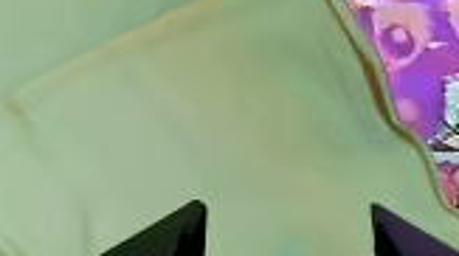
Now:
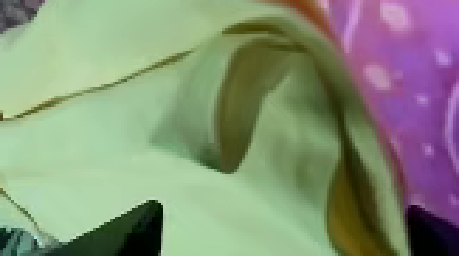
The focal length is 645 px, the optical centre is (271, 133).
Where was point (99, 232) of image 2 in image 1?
on the gripper
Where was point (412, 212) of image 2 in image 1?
on the gripper
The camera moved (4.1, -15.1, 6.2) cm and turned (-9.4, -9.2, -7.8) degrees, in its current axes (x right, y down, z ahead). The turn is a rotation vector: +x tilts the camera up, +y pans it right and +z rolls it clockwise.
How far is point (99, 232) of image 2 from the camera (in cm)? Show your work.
Same point in image 1: it moves with the camera, so can't triangulate
Depth by eye ≈ 16.4 cm
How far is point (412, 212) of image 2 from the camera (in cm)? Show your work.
Same point in image 1: it moves with the camera, so can't triangulate
Depth by eye ≈ 18.4 cm
